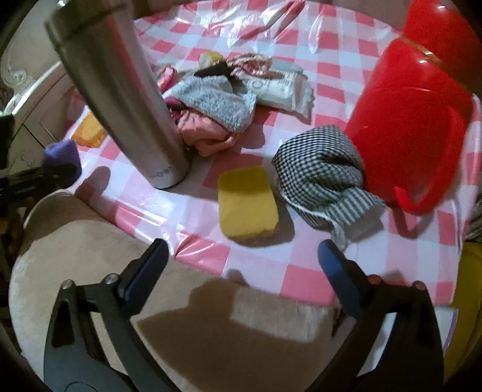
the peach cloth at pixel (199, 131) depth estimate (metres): 0.194
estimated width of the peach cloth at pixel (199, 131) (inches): 1.5
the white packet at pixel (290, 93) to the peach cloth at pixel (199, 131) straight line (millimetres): 133
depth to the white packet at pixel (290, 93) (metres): 0.224
